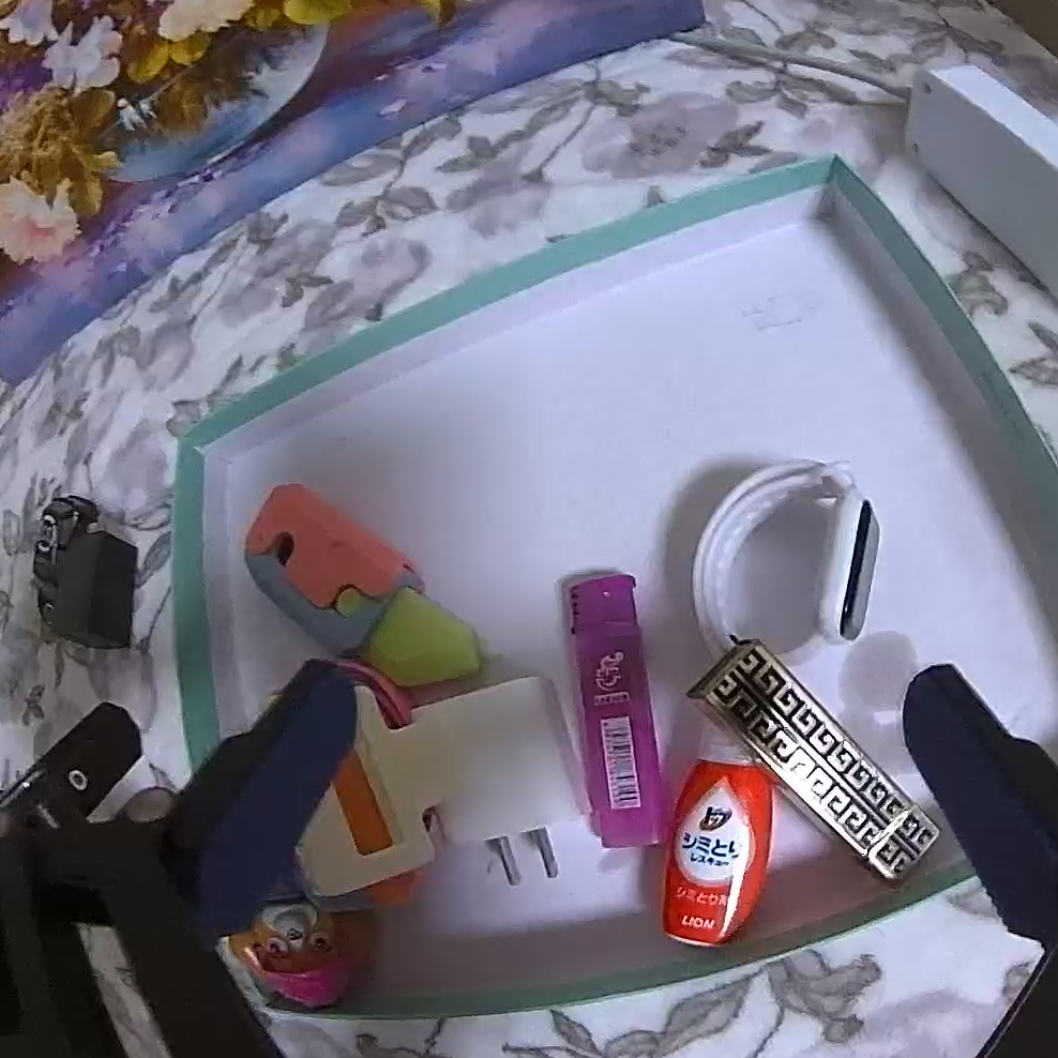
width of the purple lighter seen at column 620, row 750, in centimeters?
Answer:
2.0 centimeters
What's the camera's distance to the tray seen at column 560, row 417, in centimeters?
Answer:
23.2 centimeters
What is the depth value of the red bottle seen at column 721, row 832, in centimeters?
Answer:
15.1 centimeters
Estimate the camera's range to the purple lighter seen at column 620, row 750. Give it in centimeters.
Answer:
17.4 centimeters
